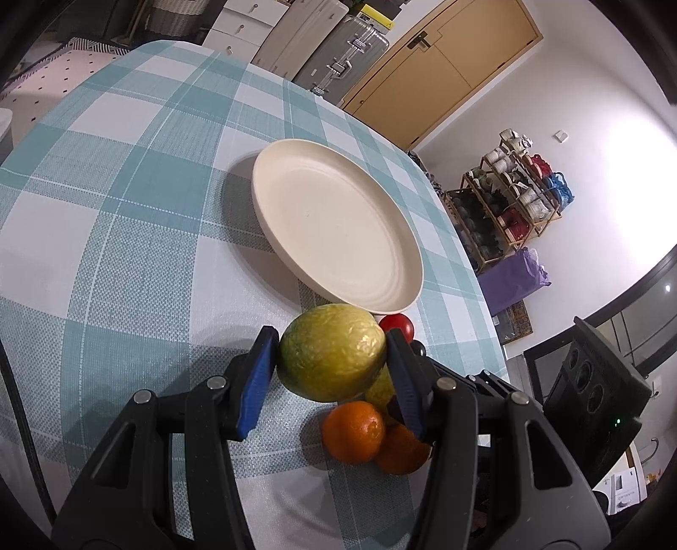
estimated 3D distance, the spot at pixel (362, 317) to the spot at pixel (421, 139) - 274.0 centimeters
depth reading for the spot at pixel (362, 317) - 11.2 centimeters
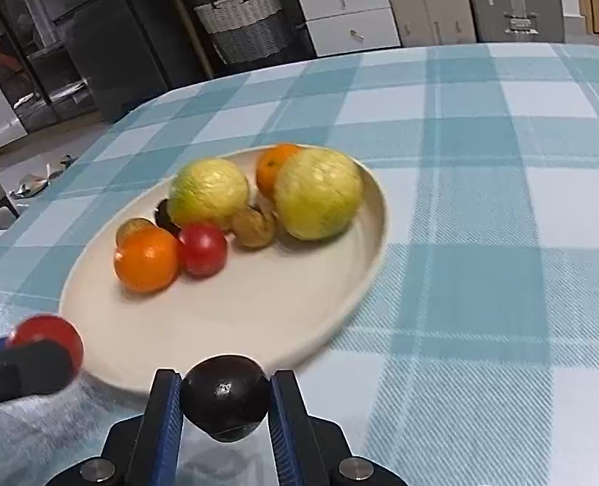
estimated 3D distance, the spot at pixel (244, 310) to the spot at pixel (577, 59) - 42.3 centimeters
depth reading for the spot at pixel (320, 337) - 17.2 centimeters
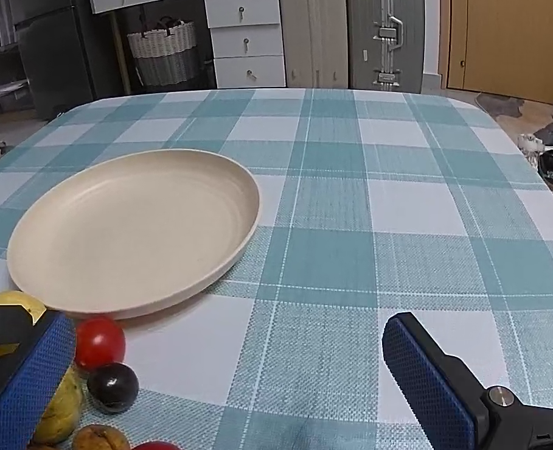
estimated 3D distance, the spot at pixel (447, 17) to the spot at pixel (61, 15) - 213.1 centimeters
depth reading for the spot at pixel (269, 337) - 19.9 centimeters
